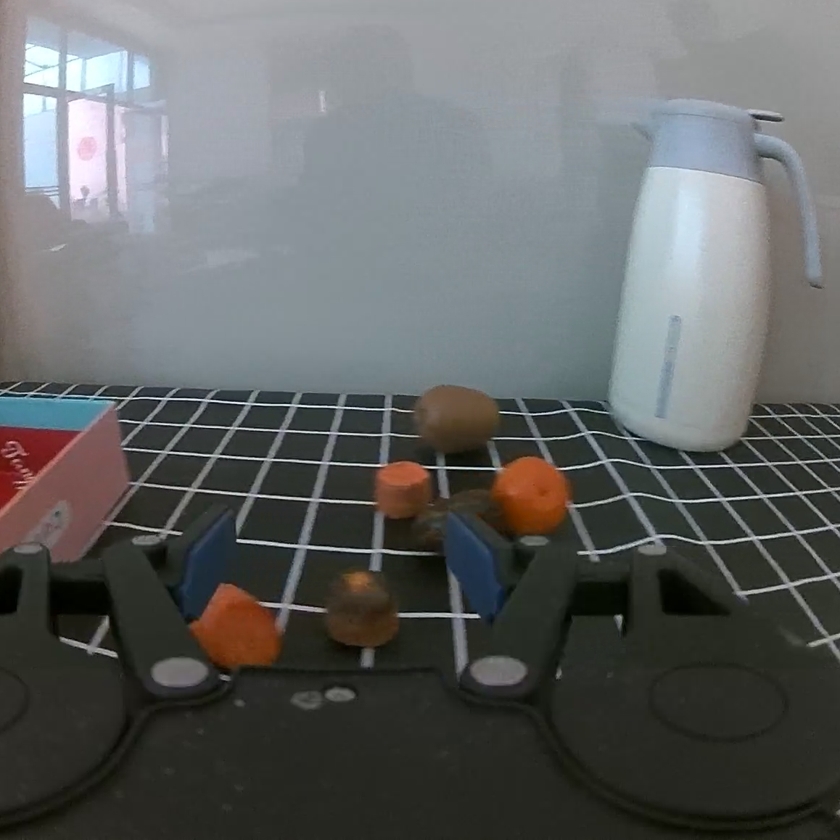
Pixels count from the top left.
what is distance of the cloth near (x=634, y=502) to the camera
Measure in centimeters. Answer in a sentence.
The z-distance from the camera to the cloth near (x=634, y=502) is 29.0cm.
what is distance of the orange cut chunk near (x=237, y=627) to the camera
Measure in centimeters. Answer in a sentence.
The z-distance from the camera to the orange cut chunk near (x=237, y=627) is 18.8cm.
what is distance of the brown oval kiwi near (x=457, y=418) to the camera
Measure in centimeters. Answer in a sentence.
The z-distance from the camera to the brown oval kiwi near (x=457, y=418) is 35.2cm.
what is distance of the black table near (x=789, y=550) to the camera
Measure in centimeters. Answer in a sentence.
The z-distance from the camera to the black table near (x=789, y=550) is 23.2cm.
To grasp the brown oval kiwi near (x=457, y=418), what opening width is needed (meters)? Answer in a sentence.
Side to side, the width of the brown oval kiwi near (x=457, y=418) is about 0.059m.
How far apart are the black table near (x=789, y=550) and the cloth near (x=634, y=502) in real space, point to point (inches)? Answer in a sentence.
In the real scene, the black table near (x=789, y=550) and the cloth near (x=634, y=502) are separated by 4.4in, point to point.
